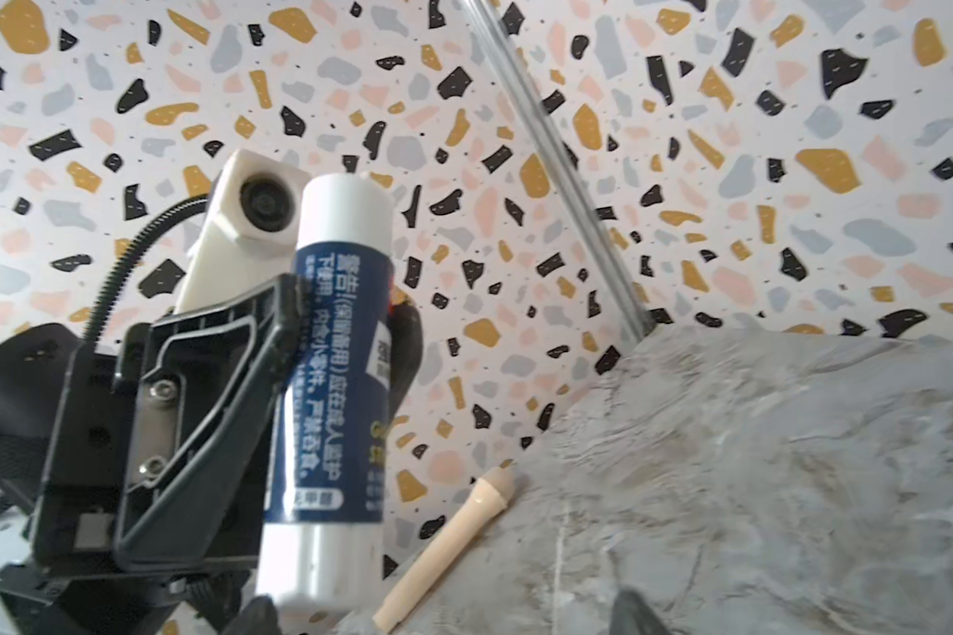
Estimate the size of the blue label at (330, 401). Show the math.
Physical size ≈ 5.6 cm
Edge pixels: (323, 522), (340, 242)
Size in the image = √((340 − 323)² + (522 − 242)²) = 281 px
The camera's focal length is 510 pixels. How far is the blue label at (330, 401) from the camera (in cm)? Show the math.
Distance = focal length × physical size / size in the image = 510 × 5.6 / 281 = 10.2 cm
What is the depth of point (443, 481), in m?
0.814
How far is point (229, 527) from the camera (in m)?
0.139
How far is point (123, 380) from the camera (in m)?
0.155
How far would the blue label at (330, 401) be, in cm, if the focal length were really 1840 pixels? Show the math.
Distance = focal length × physical size / size in the image = 1840 × 5.6 / 281 = 36.7 cm
